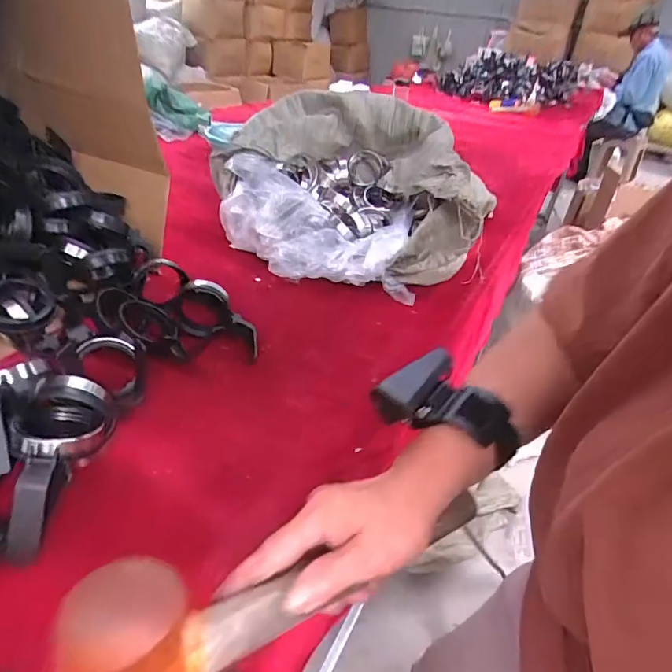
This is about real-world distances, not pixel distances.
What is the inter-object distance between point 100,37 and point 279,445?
0.61 metres

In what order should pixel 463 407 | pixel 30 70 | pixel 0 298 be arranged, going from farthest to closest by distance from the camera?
pixel 30 70, pixel 0 298, pixel 463 407

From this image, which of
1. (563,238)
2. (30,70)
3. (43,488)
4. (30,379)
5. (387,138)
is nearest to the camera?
(43,488)

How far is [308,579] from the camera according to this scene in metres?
0.26

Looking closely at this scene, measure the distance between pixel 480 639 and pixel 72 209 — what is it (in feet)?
2.38

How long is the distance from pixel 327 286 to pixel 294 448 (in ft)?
1.05

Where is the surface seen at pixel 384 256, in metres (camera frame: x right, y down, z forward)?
(0.074, -0.123, 0.699)

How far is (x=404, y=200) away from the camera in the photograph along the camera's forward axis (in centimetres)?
84.9

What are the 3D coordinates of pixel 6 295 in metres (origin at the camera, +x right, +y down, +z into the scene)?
(-0.373, -0.046, 0.516)

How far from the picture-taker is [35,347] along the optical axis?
1.692 feet

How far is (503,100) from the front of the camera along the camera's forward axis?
2.48 m

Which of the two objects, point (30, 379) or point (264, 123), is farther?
point (264, 123)

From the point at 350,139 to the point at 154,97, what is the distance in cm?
104.4

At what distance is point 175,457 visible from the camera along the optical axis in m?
0.44

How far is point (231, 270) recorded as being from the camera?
817 mm

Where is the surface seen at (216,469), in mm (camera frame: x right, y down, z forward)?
(-116, 130, 443)

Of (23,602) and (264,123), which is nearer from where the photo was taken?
(23,602)

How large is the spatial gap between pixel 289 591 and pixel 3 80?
873 mm

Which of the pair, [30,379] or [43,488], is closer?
[43,488]

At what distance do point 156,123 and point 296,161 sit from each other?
91.6 cm

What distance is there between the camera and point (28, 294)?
0.53m

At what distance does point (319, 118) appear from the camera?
0.89 m

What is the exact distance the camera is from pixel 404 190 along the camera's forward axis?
80.4 cm
